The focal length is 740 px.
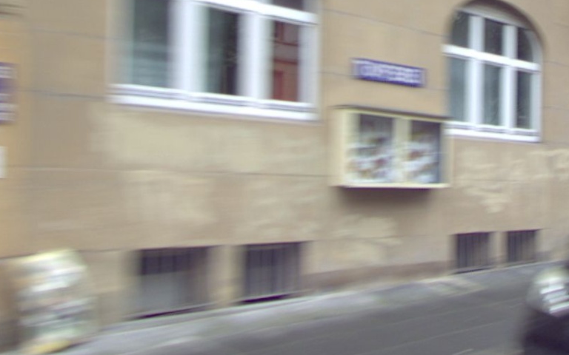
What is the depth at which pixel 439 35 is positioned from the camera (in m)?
8.33

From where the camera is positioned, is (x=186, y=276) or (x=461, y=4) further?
(x=461, y=4)

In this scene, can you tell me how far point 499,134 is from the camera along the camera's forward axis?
9066 mm

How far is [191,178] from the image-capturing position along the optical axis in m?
6.46

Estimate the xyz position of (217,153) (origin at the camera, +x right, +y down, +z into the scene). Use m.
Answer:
(-0.57, -0.20, 6.61)

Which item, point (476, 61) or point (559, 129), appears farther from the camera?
point (559, 129)

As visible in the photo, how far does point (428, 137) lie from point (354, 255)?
63.4 inches

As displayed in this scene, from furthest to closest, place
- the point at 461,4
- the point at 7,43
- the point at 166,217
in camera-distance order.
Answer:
the point at 461,4 > the point at 166,217 > the point at 7,43

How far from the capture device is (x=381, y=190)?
778 centimetres

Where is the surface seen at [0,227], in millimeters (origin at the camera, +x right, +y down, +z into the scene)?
(-1928, 329, 5395)

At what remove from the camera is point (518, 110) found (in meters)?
10.1

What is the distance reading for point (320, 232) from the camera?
730cm

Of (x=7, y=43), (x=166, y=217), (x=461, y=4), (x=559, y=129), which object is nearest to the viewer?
(x=7, y=43)

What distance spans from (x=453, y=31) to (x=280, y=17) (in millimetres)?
3008

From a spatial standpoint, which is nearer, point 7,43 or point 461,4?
point 7,43

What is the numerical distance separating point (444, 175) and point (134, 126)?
3.64 m

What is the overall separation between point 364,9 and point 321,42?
2.14 feet

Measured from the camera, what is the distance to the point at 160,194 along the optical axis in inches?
248

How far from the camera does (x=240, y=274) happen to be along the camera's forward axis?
7.10 meters

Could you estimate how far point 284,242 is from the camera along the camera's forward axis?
7.40 meters

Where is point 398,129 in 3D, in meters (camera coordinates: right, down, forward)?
(1.23, -0.49, 7.75)

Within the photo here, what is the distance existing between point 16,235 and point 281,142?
2.45m

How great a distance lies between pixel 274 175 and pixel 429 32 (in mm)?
2626
